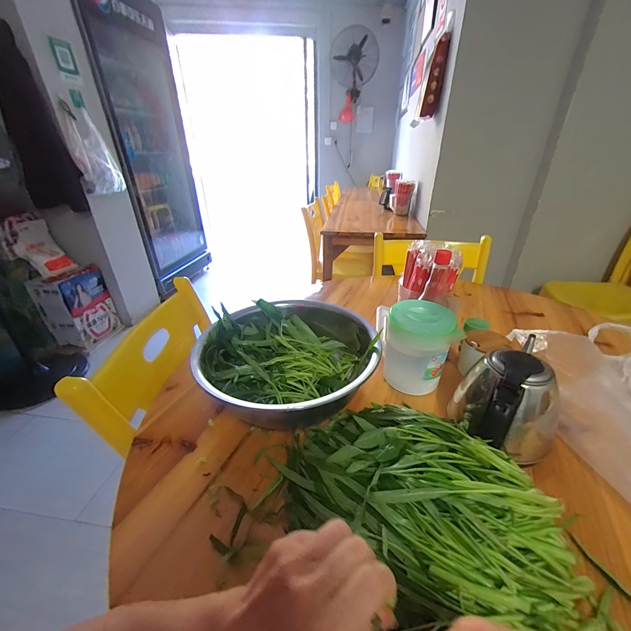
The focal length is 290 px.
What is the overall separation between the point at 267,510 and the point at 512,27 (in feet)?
5.27

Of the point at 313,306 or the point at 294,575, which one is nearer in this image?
the point at 294,575

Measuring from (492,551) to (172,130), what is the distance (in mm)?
2405

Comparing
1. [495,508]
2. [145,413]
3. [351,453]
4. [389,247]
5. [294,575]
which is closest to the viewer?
[294,575]

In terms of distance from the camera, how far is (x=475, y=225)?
147.6 cm

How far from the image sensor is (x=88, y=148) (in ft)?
4.37

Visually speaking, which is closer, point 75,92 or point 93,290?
point 75,92

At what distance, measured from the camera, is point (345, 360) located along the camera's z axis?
602 millimetres

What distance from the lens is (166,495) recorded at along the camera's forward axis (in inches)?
15.03

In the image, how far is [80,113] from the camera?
4.255 ft

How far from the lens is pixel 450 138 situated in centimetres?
127.3

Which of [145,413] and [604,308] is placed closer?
[145,413]

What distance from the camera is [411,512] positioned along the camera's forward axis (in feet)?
0.96

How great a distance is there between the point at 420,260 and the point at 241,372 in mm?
399

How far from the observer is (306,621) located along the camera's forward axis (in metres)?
0.17

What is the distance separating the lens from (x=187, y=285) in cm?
71.4

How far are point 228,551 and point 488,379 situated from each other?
395 millimetres

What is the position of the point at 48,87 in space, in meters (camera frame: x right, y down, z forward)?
(-1.034, -0.884, 1.137)

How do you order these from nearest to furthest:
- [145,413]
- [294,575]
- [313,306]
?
[294,575] → [145,413] → [313,306]

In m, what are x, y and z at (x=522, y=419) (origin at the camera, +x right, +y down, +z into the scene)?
(0.289, 0.145, 0.410)

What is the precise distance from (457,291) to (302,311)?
21.65 inches

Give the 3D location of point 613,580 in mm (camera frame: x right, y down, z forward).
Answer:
(313, 279, 308)

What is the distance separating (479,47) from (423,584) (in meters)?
1.55
